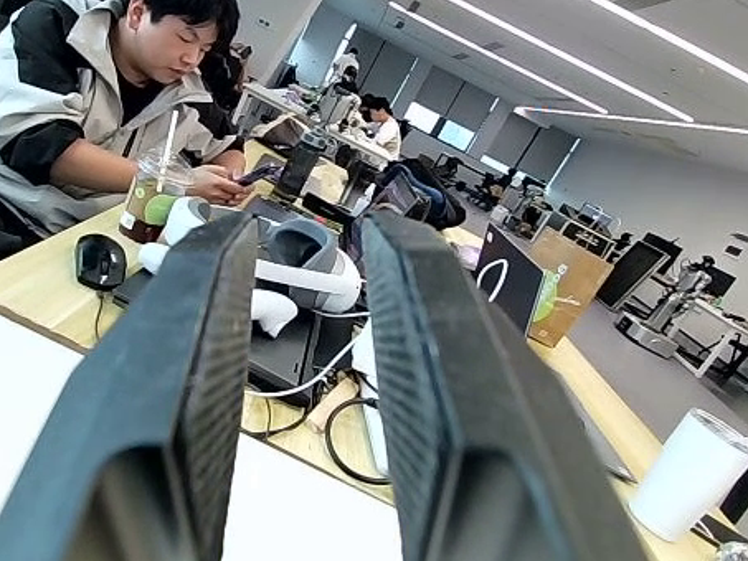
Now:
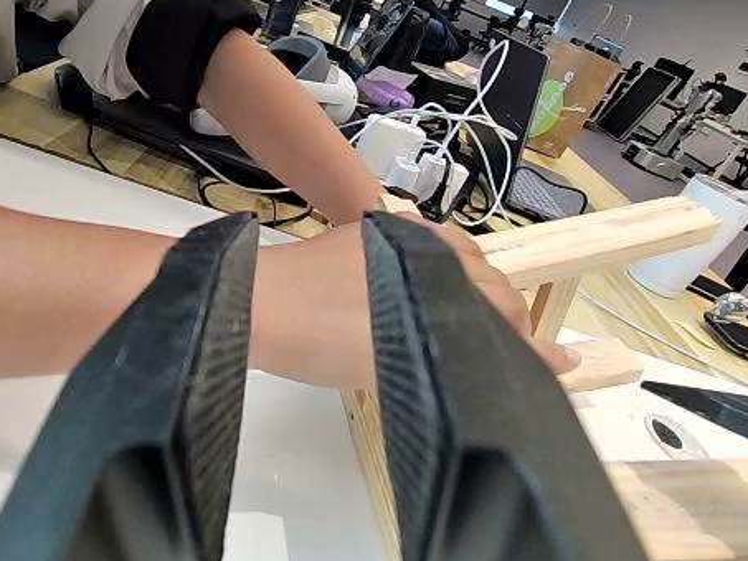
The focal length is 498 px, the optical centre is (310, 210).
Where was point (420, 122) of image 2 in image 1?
hidden
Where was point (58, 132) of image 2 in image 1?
[69, 311]
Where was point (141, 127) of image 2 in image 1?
hidden
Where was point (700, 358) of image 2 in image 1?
out of view
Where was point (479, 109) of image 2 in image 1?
hidden
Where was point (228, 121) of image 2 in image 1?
hidden
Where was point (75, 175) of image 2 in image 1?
hidden
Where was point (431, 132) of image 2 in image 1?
hidden
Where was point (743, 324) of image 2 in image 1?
out of view
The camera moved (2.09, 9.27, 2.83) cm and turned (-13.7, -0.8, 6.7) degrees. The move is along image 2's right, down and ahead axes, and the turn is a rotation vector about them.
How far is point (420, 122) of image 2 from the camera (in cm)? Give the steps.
In image 1: hidden, so can't triangulate
Depth by eye ~ 69.9 cm
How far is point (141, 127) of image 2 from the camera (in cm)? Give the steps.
In image 1: hidden, so can't triangulate
Depth by eye ~ 58.3 cm
